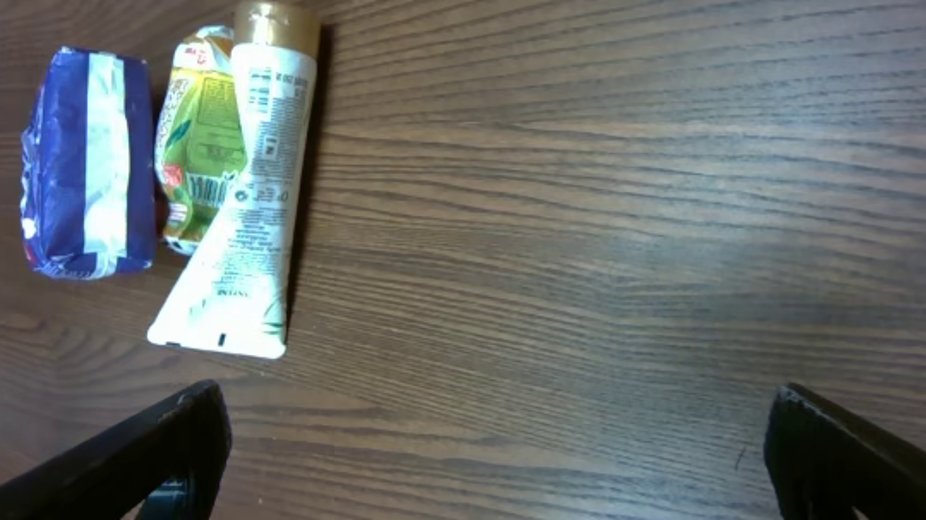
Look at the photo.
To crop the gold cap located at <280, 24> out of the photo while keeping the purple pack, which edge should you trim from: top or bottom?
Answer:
Top
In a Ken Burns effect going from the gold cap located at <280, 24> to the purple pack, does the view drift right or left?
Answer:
Left
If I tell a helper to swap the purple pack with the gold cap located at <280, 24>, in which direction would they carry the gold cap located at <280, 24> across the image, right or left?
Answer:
Left
